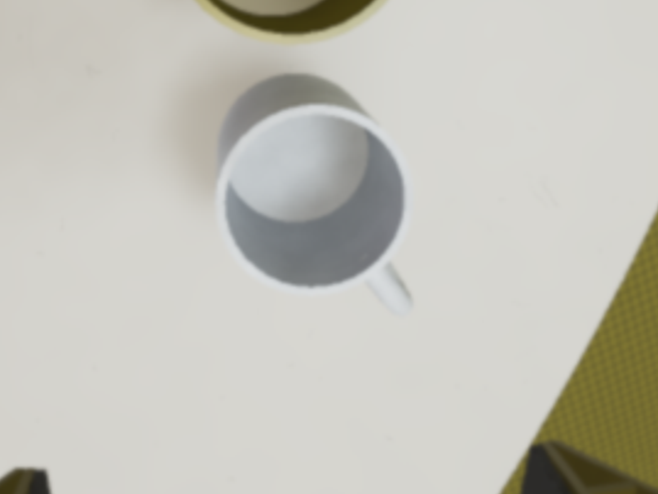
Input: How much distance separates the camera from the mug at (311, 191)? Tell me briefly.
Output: 35.4 cm from the camera.
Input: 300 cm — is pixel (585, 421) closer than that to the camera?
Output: Yes.
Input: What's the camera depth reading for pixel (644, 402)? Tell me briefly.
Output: Depth: 139.3 cm.
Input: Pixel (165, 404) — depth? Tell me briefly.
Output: Roughly 38.8 cm from the viewpoint.
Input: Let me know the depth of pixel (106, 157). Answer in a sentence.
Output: The depth is 34.0 cm.
